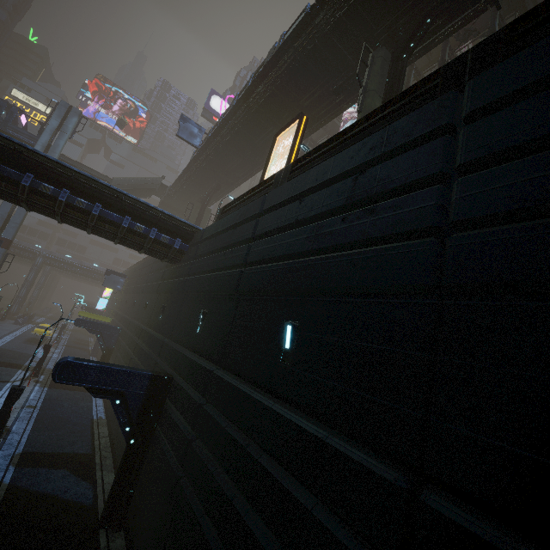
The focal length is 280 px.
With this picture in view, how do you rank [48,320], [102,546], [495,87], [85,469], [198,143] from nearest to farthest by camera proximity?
1. [495,87]
2. [102,546]
3. [85,469]
4. [198,143]
5. [48,320]

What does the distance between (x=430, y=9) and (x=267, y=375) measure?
54.0 feet

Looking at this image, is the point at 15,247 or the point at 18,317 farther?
the point at 15,247

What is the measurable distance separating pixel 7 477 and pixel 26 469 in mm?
704

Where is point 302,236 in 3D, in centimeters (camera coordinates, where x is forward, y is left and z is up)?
(672, -68, 93)

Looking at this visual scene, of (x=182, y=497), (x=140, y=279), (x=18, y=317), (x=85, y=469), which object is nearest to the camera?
(x=182, y=497)

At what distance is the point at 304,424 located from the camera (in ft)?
15.3

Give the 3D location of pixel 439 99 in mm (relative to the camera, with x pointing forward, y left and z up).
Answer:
(4824, -2887, 3083)

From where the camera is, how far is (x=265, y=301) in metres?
7.46

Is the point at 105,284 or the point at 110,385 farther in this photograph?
the point at 105,284

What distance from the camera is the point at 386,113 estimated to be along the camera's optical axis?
6594 mm

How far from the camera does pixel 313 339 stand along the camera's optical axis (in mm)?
5492

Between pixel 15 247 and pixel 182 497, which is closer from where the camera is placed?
pixel 182 497

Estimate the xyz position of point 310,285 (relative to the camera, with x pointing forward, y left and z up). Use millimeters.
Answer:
(5812, -754, -227)

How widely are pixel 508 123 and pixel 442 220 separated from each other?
4.77 ft

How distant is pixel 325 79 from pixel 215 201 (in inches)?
979

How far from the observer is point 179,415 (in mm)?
9102

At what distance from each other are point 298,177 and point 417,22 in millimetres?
10992

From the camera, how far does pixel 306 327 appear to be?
5770 millimetres

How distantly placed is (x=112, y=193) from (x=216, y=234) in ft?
20.6

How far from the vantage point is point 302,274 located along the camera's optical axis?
20.3 ft

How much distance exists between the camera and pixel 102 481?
1124 centimetres
